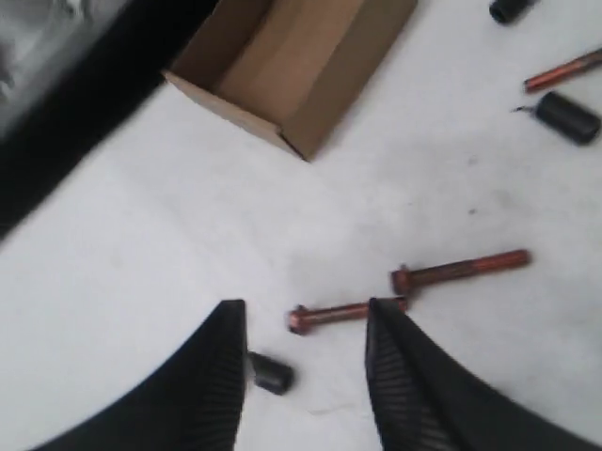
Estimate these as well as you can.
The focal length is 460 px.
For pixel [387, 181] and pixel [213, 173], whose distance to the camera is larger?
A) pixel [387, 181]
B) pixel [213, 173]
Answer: B
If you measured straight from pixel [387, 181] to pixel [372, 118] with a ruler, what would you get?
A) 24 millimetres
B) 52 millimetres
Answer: B
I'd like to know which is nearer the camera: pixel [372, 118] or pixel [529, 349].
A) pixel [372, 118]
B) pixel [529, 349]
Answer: B
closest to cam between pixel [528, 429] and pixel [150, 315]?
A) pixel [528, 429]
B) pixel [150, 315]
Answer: A
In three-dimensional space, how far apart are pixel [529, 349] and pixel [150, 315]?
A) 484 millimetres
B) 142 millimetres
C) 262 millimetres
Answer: C
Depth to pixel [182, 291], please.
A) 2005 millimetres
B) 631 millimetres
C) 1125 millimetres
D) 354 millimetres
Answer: D
